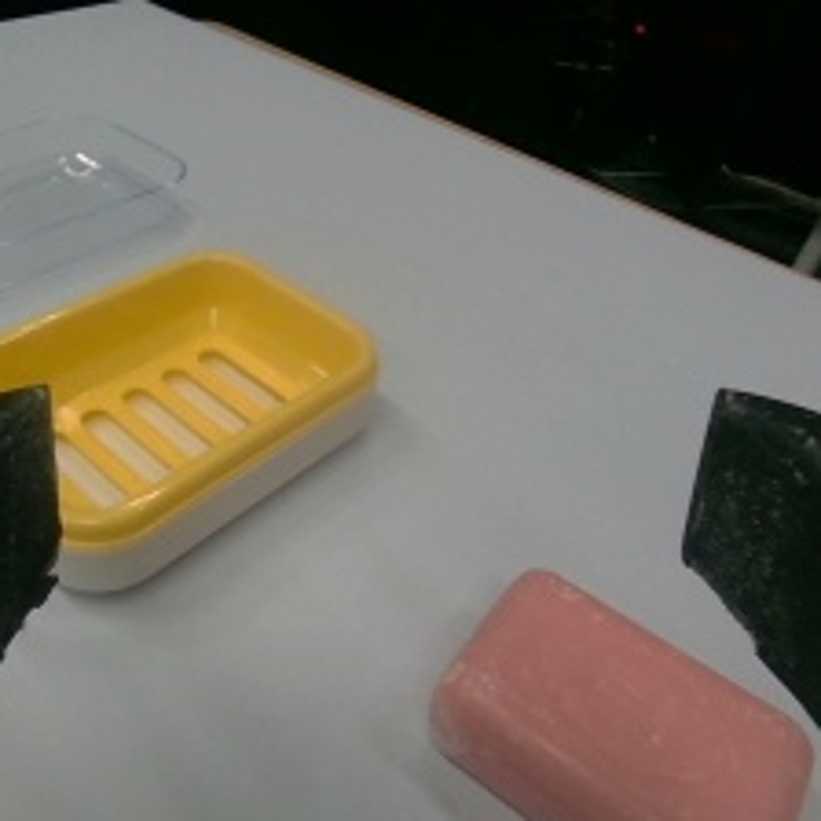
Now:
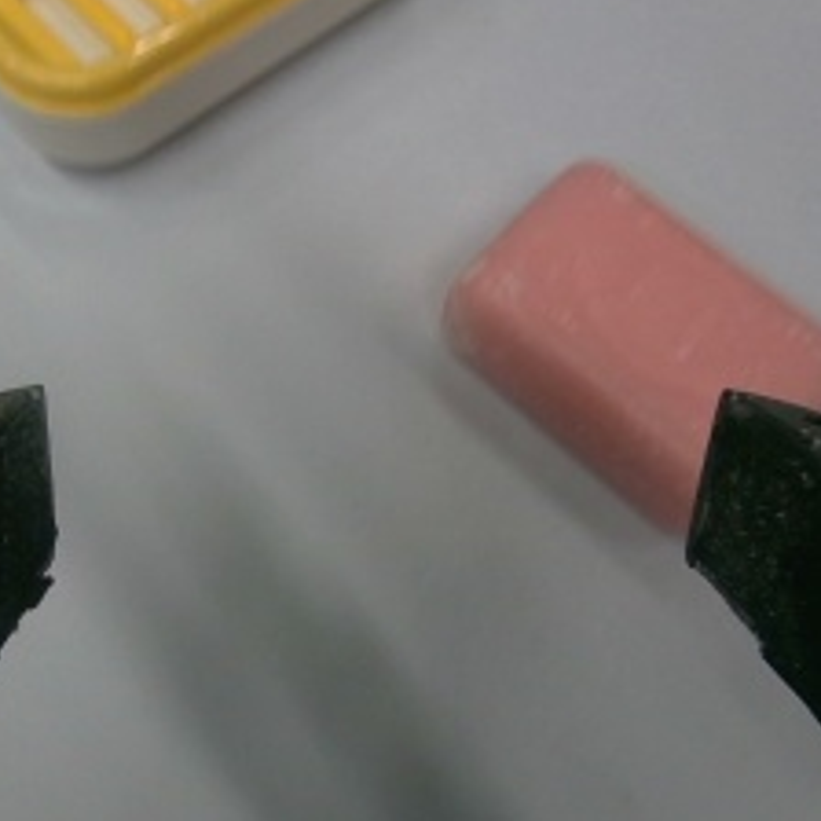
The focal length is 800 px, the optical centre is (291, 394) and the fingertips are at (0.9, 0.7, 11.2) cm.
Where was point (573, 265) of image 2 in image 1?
[541, 662]
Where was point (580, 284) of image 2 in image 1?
[551, 679]
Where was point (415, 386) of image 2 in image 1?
[410, 794]
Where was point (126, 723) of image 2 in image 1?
out of view
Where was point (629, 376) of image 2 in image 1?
[614, 767]
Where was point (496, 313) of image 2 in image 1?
[480, 711]
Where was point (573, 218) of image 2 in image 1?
[534, 619]
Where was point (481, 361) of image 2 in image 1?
[473, 760]
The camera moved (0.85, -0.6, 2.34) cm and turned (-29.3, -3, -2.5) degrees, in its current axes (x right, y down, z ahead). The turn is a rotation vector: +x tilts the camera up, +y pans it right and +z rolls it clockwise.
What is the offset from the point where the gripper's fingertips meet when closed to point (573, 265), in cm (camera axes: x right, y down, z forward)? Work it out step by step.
Match in image 1: (541, 662)
Lens distortion: small, but there's too little parallax to triangulate reliably
Depth ≈ 17.3 cm
Right of the camera = (x − centre x) × depth ÷ focal length = (573 − 291) × 17.3 ÷ 800 = 6.1 cm
Down from the camera = (y − centre y) × depth ÷ focal length = (265 − 394) × 17.3 ÷ 800 = -2.8 cm
Offset = (right, down, depth) − fingertips = (6.1, -2.8, 17.3) − (0.9, 0.7, 11.2) = (5.2, -3.5, 6.1) cm
Would the fingertips close on that exact spot? no
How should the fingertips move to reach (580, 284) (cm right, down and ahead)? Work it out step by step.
Match in image 1: (551, 679)
Lens distortion: small, but there's too little parallax to triangulate reliably
Depth ≈ 17.1 cm
Right of the camera = (x − centre x) × depth ÷ focal length = (580 − 291) × 17.1 ÷ 800 = 6.2 cm
Down from the camera = (y − centre y) × depth ÷ focal length = (284 − 394) × 17.1 ÷ 800 = -2.4 cm
Offset = (right, down, depth) − fingertips = (6.2, -2.4, 17.1) − (0.9, 0.7, 11.2) = (5.3, -3.1, 5.9) cm
Would the fingertips close on that exact spot? no
